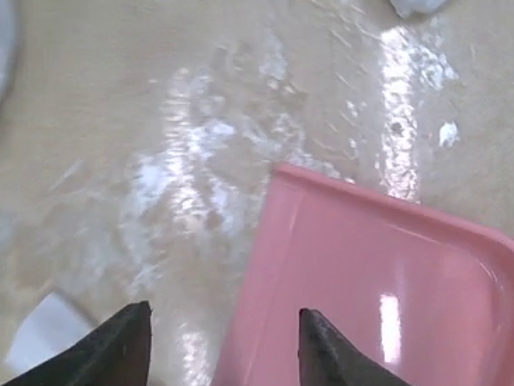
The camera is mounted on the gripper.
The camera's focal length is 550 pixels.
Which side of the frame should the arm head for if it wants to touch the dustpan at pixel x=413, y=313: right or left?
Right.
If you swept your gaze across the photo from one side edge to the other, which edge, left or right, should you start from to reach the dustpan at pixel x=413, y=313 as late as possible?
Left.
